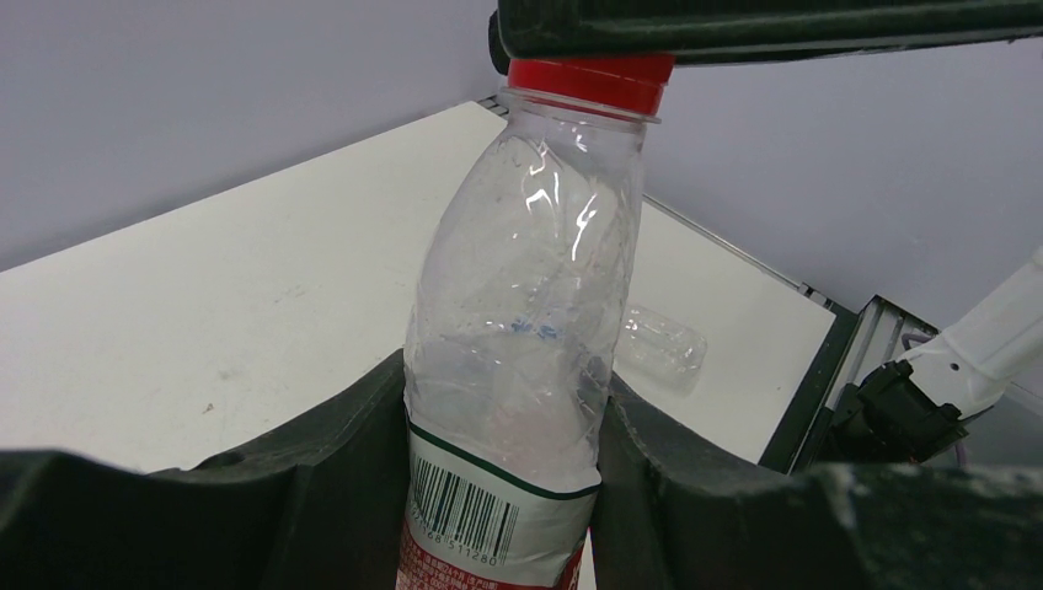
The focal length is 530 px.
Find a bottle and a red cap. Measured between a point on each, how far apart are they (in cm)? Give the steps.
Bottle: pixel (515, 320), depth ≈ 9.9 cm
Red cap: pixel (620, 82), depth ≈ 9.1 cm
Difference in the image plane ≈ 4.5 cm
Depth difference = 9.9 − 9.1 = 0.8 cm
Straight-line distance = √(difference in the image plane² + depth difference²) = √(4.5² + 0.8²) = 4.6 cm
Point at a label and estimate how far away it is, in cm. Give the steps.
Pixel: (493, 534)
Opposite edges: (407, 507), (587, 523)
Span in the image = √((587 − 407)² + (523 − 507)²) = 181 px
Physical span ≈ 3.8 cm
Distance = focal length × physical span ÷ span in the image = 530 × 3.8 ÷ 181 = 11.1 cm
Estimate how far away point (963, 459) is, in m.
0.590
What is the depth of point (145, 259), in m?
0.588
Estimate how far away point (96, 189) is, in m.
0.580
